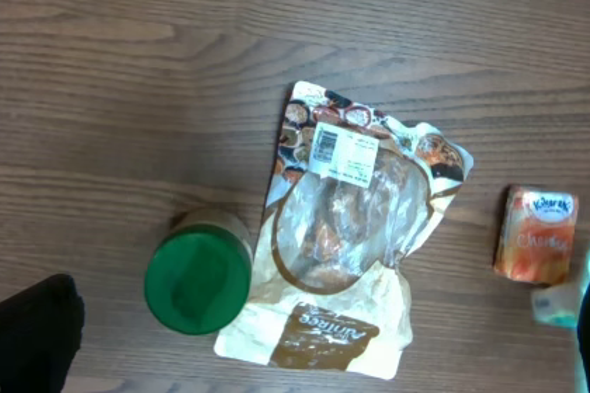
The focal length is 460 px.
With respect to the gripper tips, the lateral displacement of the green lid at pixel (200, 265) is seven centimetres left.
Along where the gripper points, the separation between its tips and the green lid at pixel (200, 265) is fifteen centimetres.
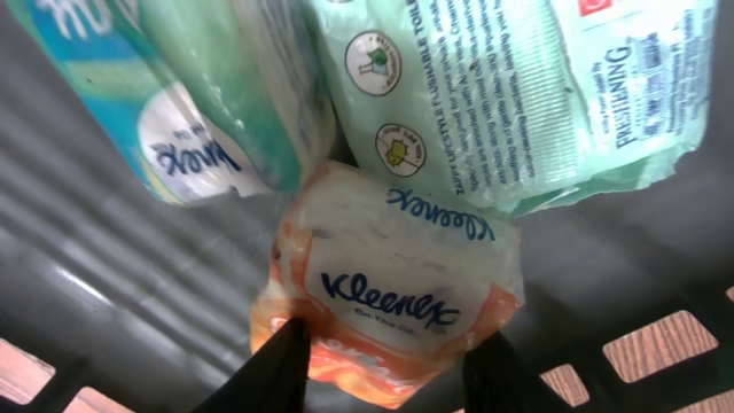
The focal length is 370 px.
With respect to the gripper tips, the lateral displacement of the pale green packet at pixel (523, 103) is three centimetres right.
